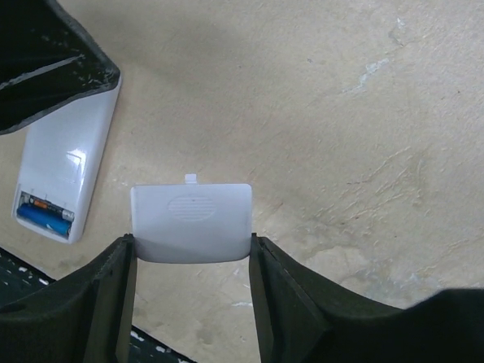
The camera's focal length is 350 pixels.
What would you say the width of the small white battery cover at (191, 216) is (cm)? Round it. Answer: around 5 cm
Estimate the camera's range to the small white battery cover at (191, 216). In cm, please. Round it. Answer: around 14 cm
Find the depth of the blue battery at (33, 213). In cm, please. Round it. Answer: around 26 cm
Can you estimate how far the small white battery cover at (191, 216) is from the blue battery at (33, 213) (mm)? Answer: around 168 mm
